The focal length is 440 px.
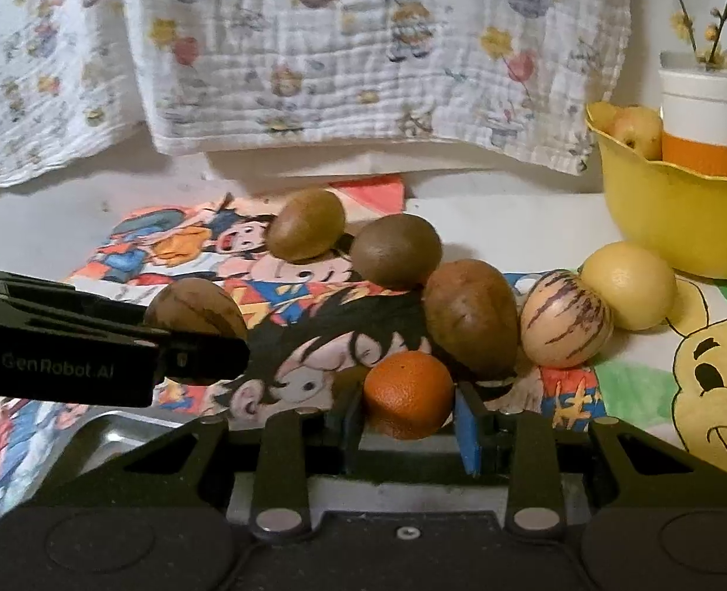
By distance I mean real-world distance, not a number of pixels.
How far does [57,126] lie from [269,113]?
327mm

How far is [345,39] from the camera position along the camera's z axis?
1.119 ft

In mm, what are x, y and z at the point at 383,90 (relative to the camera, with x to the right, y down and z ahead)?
(15, -183, 363)

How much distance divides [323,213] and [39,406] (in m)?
0.274

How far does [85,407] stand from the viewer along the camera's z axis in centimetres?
25.1

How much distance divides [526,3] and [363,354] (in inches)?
12.06

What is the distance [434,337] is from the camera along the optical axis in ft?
0.791

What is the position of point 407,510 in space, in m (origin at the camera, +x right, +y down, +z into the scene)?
(0.017, 0.094, 0.176)

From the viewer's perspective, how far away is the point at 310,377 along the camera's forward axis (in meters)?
0.257

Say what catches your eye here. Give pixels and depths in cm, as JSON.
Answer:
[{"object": "printed cloth", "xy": [345, 29], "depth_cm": 33.6}, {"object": "metal tray", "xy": [122, 432], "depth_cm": 23.2}, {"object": "yellow lemon", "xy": [630, 286], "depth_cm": 21.3}, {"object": "yellow bowl", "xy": [698, 223], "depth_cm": 22.1}, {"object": "white-and-orange jar", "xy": [708, 123], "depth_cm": 21.0}, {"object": "apple", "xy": [639, 132], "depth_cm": 27.7}]

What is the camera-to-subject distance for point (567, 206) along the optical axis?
38.1 cm

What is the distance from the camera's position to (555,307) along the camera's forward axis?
0.206 metres

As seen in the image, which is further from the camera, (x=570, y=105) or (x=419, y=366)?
(x=570, y=105)

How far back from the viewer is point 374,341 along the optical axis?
0.893 feet

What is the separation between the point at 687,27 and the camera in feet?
0.805

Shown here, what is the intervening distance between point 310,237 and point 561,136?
0.241 metres

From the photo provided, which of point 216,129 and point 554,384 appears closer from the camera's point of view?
point 554,384

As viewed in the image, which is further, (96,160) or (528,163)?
(96,160)
